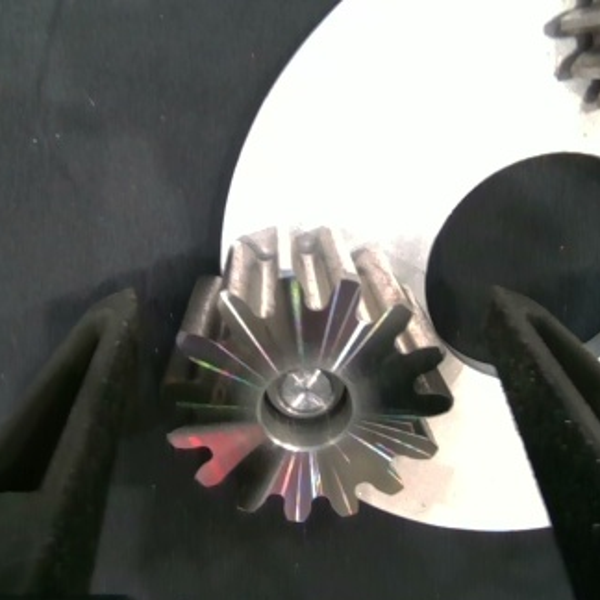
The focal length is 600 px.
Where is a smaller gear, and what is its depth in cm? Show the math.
Location: (304, 380)
Opposite edges: (178, 335), (428, 415)
Apparent size = √((428 − 178)² + (415 − 335)²) = 262 px
True size ≈ 4.6 cm
Distance = focal length × true size / apparent size = 600 × 4.6 / 262 = 10.5 cm
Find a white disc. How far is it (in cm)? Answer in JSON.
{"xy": [419, 99], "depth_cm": 11.7}
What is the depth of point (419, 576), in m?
0.17
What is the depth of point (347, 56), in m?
0.11
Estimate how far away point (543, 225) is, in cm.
13.2
